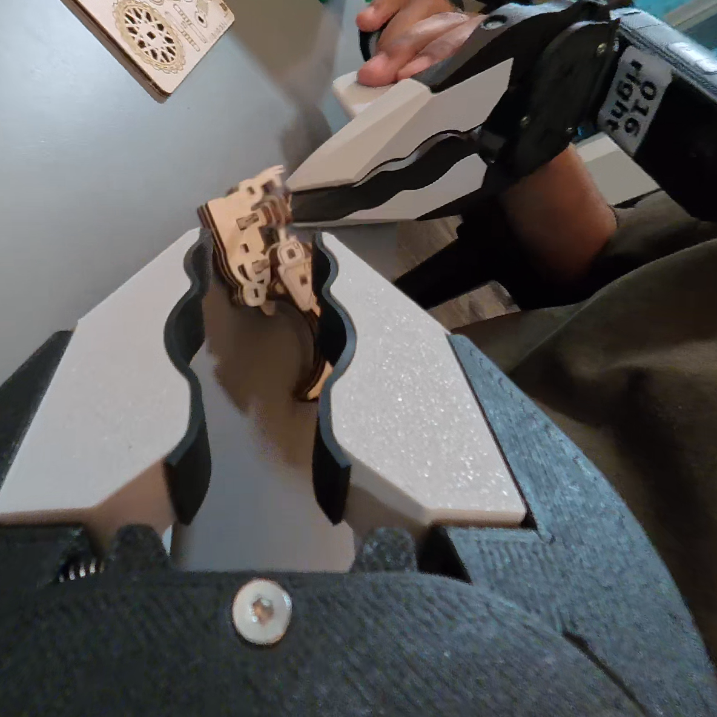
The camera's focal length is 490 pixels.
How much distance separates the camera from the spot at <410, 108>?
0.180 metres.
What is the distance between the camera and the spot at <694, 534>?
0.225 metres.
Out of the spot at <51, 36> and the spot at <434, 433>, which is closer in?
The spot at <434, 433>.
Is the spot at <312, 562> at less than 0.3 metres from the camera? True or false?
True.
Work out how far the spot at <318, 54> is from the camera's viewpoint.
0.295 metres.
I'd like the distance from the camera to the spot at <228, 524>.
0.156 metres.
